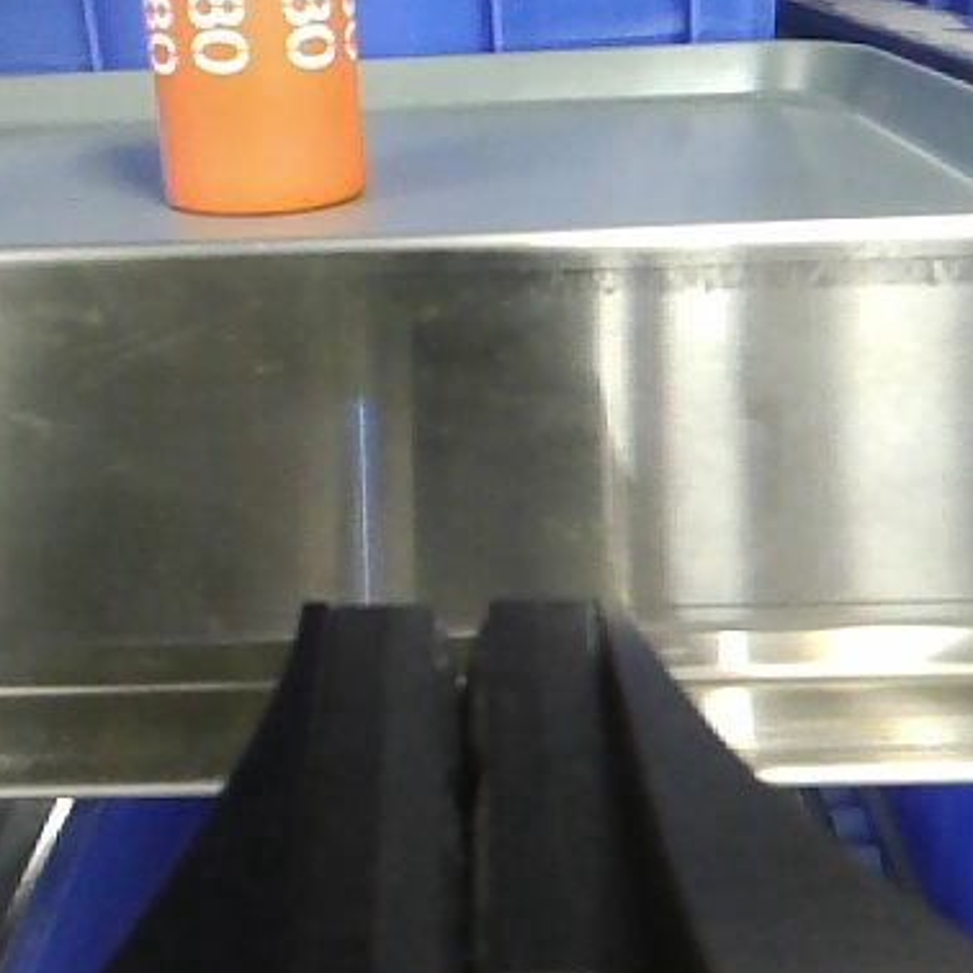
Give the distance from the end effector fingertips to the orange capacitor at pixel 261,16. -> ~19.3cm.
